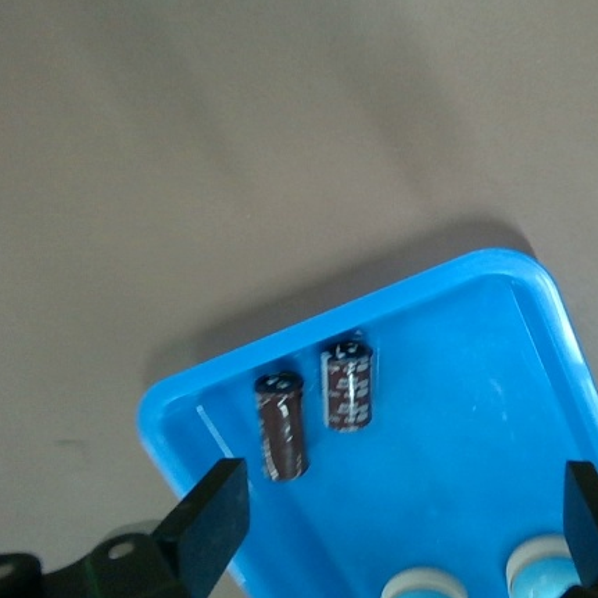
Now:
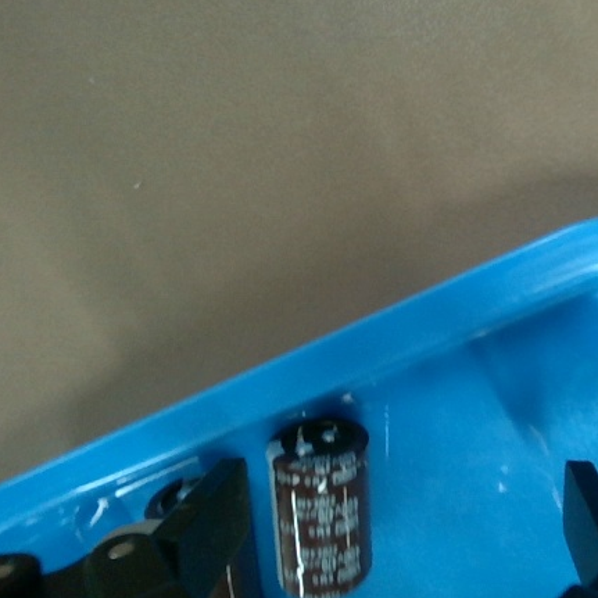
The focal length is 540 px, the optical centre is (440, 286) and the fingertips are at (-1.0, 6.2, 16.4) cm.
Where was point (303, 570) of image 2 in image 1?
[340, 415]
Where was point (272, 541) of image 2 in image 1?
[322, 403]
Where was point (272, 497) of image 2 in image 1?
[324, 379]
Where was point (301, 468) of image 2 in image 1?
[341, 363]
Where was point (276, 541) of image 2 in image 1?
[326, 402]
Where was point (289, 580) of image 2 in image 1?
[332, 421]
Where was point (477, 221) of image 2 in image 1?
[428, 244]
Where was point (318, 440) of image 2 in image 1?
[347, 351]
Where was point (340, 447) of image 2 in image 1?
[360, 354]
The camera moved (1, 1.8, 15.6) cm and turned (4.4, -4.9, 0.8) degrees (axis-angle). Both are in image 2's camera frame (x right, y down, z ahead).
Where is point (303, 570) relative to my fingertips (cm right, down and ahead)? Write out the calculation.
Same point in image 1: (340, 415)
Lens distortion: small
Without the rotation = (340, 415) rotated by (-4.4, 4.9, -0.8) degrees = (388, 459)
Disparity in y = 459 - 570 = -111 px
Pixels from centre = 459 - 286 = 173 px
Depth = (focal length × move down - pixels from centre × move ahead) / disparity = (540 × 1.8 - 173 × 15.6) / (-111) = (972 - 2698.8) / (-111) = -1726.8 / (-111) = 15.6 cm
Right of the camera = (x - centre x) × depth / focal length = (303 - 440) × 15.6 / 540 = -4.0 cm
Down from the camera = (y - centre y) × depth / focal length = (570 - 286) × 15.6 / 540 = 8.2 cm
Offset = (right, down, depth) - fingertips = (-4.0, 8.2, 15.6) - (-1.0, 6.2, 16.4) = (-3.0, 2.0, -0.8) cm
Between the fingers? no
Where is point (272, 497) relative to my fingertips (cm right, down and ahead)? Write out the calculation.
Same point in image 1: (324, 379)
Lens distortion: small
Without the rotation = (324, 379) rotated by (-4.4, 4.9, -0.8) degrees = (372, 422)
Disparity in x = 372 - 272 = 100 px
Pixels from centre = 372 - 440 = -68 px
Depth = (focal length × move right - pixels from centre × move ahead) / disparity = (540 × 1 - (-68) × 15.6) / 100 = (540 - (-1060.8)) / 100 = 1600.8 / 100 = 16.0 cm
Right of the camera = (x - centre x) × depth / focal length = (272 - 440) × 16.0 / 540 = -5.0 cm
Down from the camera = (y - centre y) × depth / focal length = (497 - 286) × 16.0 / 540 = 6.3 cm
Offset = (right, down, depth) - fingertips = (-5.0, 6.3, 16.0) - (-1.0, 6.2, 16.4) = (-4.0, 0.1, -0.4) cm
Between the fingers? maybe
